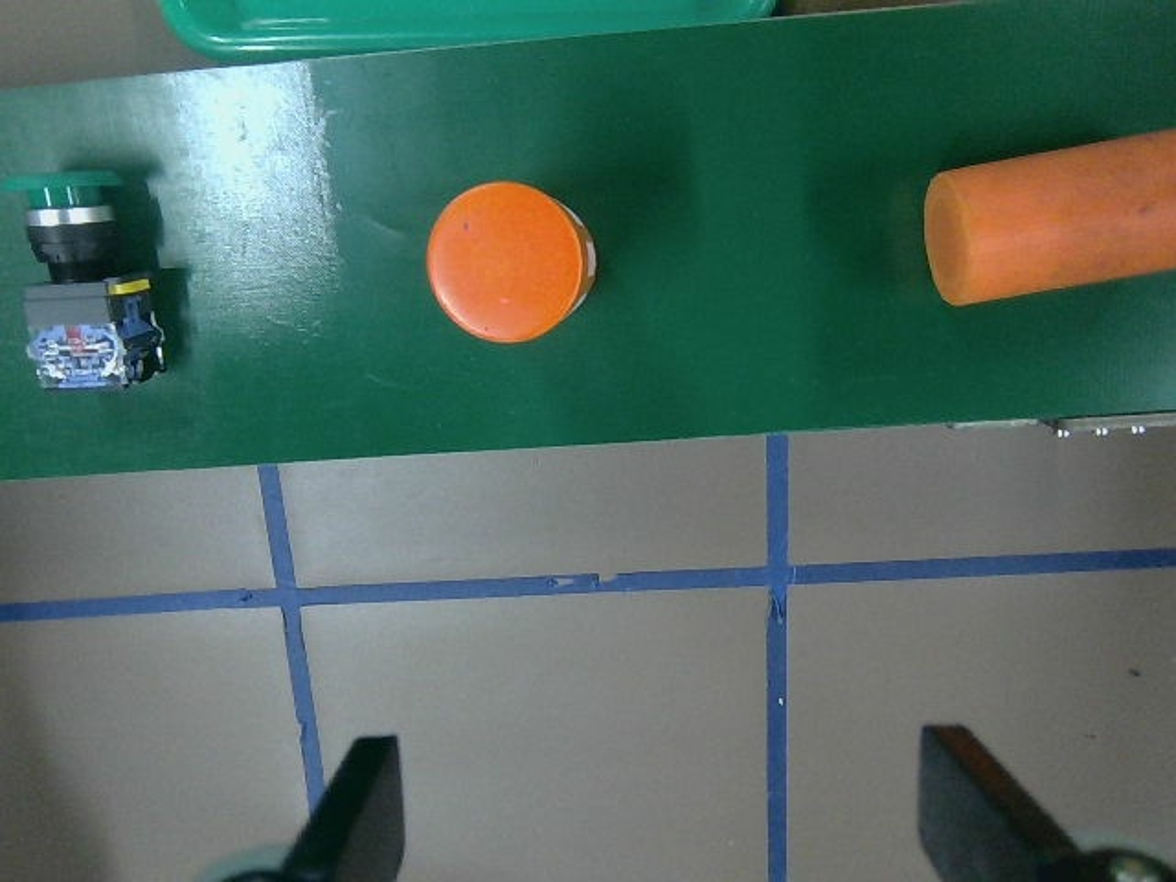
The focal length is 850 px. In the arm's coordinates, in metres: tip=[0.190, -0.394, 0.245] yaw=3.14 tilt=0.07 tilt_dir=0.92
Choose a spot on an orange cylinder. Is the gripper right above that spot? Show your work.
Orange cylinder: at (1079, 215)
Where the gripper would land: (641, 472)
Offset right in the image ~ 0.138 m
Offset up in the image ~ 0.105 m
Image right, in the arm's axes = (cos(yaw), sin(yaw)) = (cos(3.14), sin(3.14)) = (-1.000, 0.002)
Image up, in the arm's axes = (-sin(yaw), cos(yaw)) = (-0.002, -1.000)
Move = offset right * image right + offset up * image up = 0.138 * (-1.000, 0.002) + 0.105 * (-0.002, -1.000) = (-0.138, -0.105) m
Target = tip + move = (0.190, -0.394) + (-0.138, -0.105) = (0.052, -0.499) m
Length of the move = sqrt((-0.138)**2 + (-0.105)**2) = 0.173 m
Lined up (within 0.02 m)? 0.173 >= 0.02, so no
